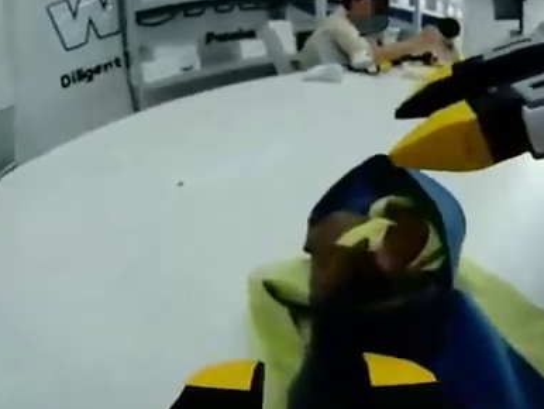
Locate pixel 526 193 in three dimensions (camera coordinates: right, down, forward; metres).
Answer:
(0.330, -0.020, 0.289)

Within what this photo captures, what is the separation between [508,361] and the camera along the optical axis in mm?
120

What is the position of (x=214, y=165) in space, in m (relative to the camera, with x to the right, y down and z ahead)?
(-0.082, -0.055, 0.423)

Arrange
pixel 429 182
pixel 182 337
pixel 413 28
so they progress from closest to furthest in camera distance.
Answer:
pixel 429 182 → pixel 182 337 → pixel 413 28

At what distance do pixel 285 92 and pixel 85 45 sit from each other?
2.038 metres

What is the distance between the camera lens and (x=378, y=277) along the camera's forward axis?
0.405 feet

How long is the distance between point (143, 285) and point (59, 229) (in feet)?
0.674

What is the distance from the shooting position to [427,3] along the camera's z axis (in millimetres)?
2835

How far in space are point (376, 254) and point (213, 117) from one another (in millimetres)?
580

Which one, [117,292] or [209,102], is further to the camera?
[209,102]

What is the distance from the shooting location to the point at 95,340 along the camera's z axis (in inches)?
7.59

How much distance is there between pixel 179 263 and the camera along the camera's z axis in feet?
0.855

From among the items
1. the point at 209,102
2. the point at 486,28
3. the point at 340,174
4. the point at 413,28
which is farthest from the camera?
the point at 486,28

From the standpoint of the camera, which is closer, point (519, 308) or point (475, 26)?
point (519, 308)

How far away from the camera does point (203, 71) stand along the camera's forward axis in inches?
74.43

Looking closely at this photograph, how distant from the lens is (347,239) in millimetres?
131

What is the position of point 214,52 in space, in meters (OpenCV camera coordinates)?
(-0.548, -1.356, 2.427)

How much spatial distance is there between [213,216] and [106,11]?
7.989 feet

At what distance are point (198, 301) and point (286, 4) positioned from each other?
10.111 ft

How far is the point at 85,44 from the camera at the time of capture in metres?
1.753

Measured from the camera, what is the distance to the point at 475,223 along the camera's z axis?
257mm

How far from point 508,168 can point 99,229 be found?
0.571m
